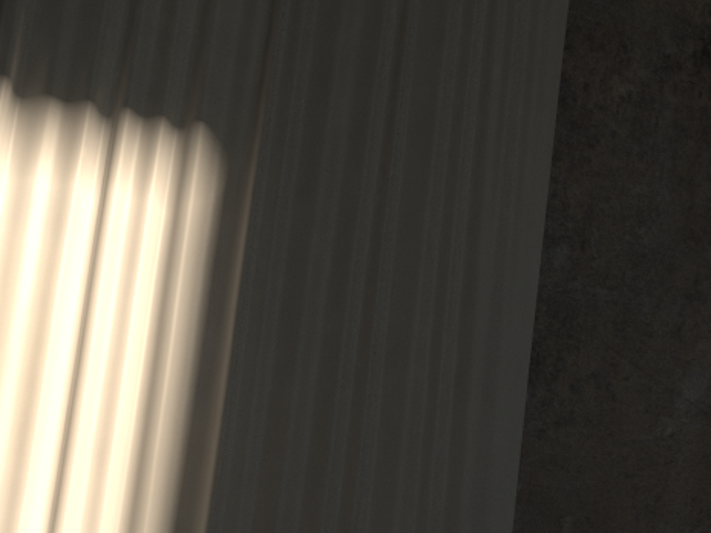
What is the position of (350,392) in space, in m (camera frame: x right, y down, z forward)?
(-0.03, 0.66, 7.02)

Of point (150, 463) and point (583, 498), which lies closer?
point (150, 463)

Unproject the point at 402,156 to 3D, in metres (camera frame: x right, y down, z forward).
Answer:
(0.25, -0.58, 7.51)

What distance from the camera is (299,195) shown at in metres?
7.31

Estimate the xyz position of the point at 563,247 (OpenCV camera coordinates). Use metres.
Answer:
(1.16, -0.10, 7.67)

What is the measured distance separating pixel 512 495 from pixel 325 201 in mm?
1851

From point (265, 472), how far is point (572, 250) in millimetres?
2189

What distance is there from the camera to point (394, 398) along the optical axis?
23.2 feet

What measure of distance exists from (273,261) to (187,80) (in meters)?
1.08

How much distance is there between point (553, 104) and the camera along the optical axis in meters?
7.74

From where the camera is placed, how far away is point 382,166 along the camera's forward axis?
7.43 m

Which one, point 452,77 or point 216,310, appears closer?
point 216,310

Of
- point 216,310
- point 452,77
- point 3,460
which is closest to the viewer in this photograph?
point 3,460

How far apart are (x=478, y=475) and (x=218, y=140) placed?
2.25m

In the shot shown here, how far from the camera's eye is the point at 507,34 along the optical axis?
7.78 meters

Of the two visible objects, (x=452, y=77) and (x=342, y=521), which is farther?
(x=452, y=77)

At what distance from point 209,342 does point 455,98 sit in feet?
6.37

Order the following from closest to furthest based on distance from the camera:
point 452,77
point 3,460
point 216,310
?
point 3,460 → point 216,310 → point 452,77

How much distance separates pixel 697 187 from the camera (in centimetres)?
793

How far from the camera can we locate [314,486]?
6.82m

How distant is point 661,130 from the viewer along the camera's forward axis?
7985 mm

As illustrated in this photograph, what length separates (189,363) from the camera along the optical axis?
6.94 m

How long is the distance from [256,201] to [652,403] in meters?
2.45
